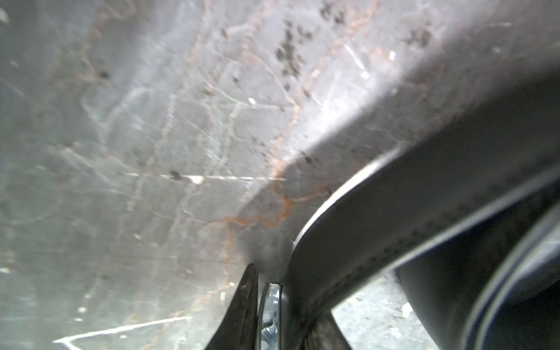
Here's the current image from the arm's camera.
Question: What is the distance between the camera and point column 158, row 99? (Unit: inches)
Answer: 2.6in

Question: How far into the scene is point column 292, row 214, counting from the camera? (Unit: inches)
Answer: 3.4in

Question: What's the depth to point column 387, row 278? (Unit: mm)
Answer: 105mm

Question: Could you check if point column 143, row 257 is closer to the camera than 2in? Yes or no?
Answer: no

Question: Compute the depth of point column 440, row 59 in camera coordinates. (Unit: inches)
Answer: 2.7in

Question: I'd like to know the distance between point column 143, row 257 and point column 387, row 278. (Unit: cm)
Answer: 12.1cm

